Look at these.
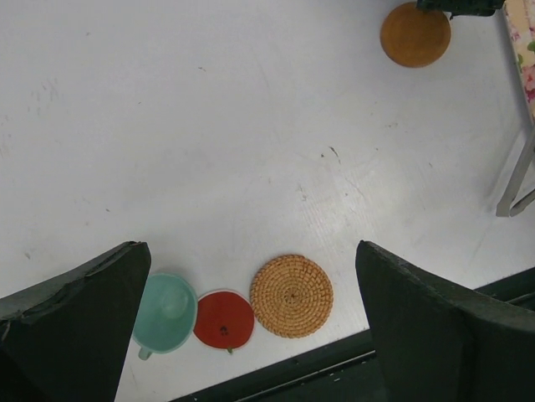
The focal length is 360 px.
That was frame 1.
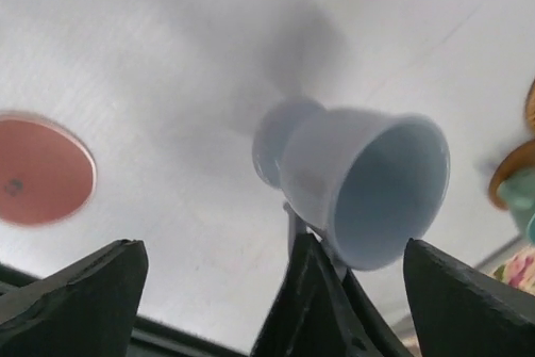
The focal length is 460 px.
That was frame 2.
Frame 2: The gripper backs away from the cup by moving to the left.
